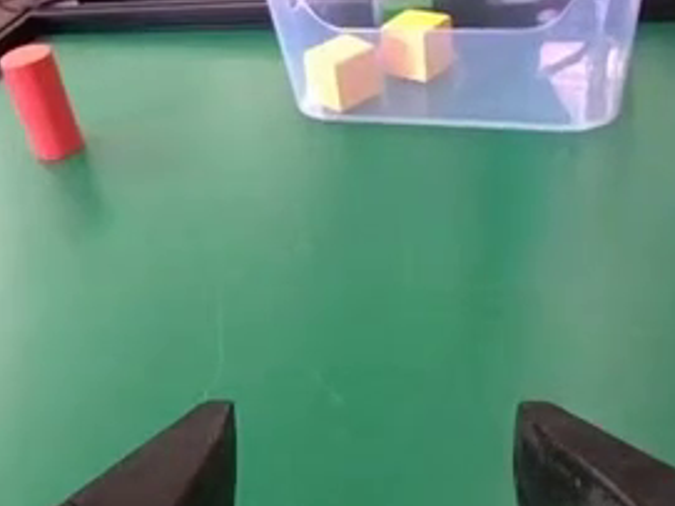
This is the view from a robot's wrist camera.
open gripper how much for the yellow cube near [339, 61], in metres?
Approx. 0.041 m.

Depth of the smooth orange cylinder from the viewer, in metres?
Approx. 0.444 m.

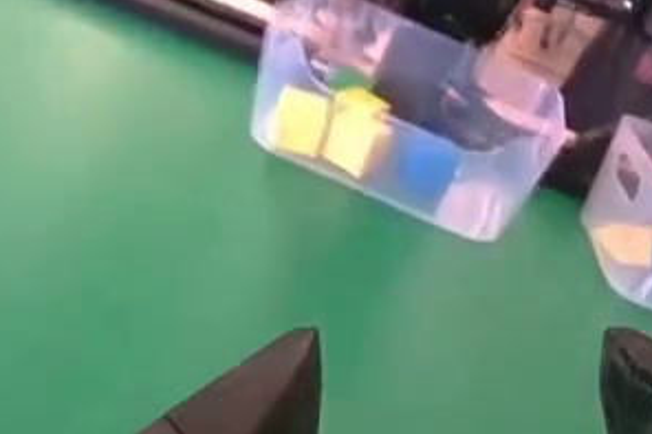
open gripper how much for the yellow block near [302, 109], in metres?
Approx. 0.033 m.

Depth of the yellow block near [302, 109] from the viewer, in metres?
Approx. 0.433 m.

